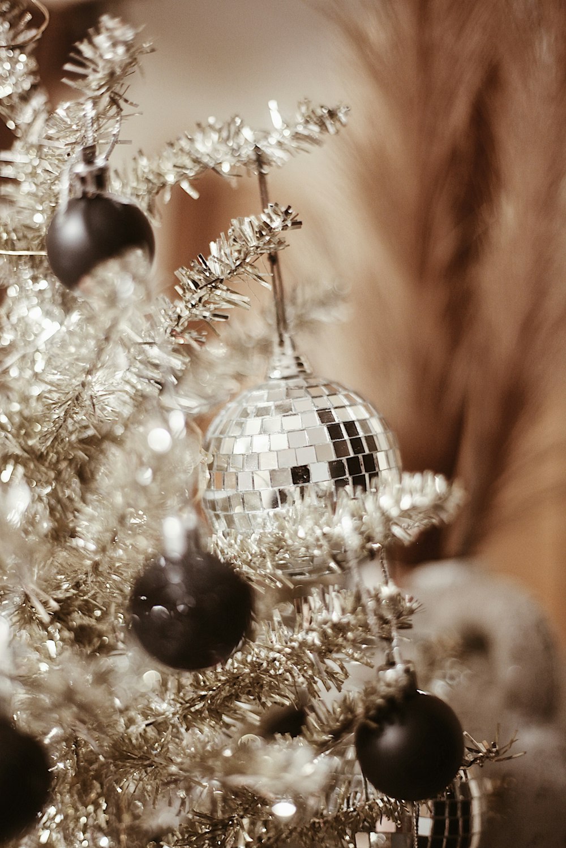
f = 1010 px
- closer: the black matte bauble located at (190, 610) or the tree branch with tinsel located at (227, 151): the black matte bauble
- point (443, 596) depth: 49.9 cm
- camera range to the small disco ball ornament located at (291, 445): 35.0 cm
